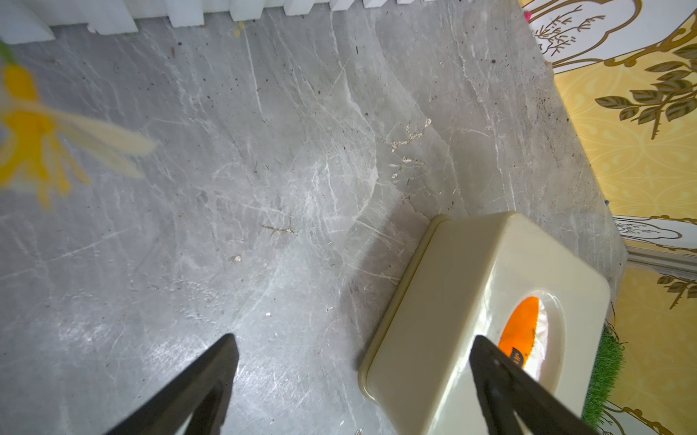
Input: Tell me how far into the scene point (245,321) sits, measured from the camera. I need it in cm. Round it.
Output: 19 centimeters.
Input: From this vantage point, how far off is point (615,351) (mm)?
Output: 555 millimeters.
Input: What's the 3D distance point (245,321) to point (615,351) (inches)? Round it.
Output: 32 inches.
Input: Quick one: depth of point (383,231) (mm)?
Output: 244 millimeters.
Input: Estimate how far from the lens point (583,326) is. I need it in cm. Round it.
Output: 24 centimeters.
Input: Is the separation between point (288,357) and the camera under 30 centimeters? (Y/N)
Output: Y.
